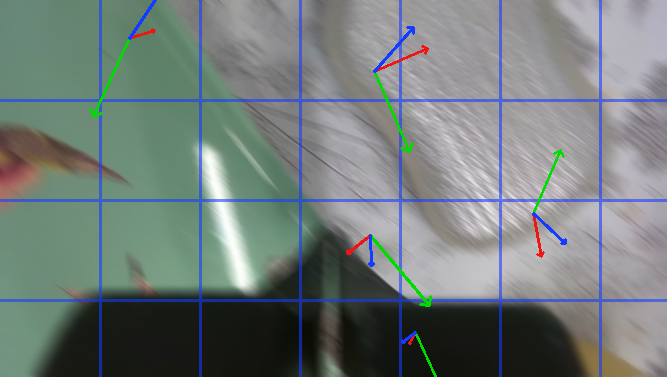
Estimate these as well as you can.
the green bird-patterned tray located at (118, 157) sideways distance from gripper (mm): left by 91
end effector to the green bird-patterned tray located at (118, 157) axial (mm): 23
